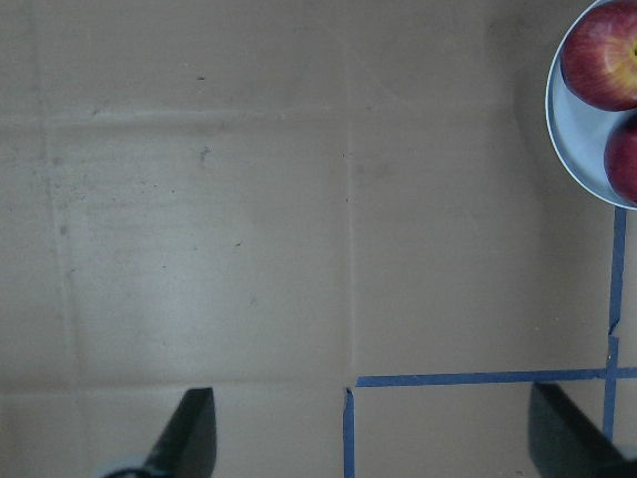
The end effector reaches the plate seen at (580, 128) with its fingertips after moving 7.4 inches right, 3.9 inches up and 10.7 inches forward.
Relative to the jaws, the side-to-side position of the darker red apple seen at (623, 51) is 7.3 inches right.
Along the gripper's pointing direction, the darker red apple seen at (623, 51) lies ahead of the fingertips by 8.2 inches.
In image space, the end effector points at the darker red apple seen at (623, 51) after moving up.
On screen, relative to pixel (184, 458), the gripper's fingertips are higher.
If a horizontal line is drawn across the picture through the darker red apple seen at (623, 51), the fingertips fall below it.
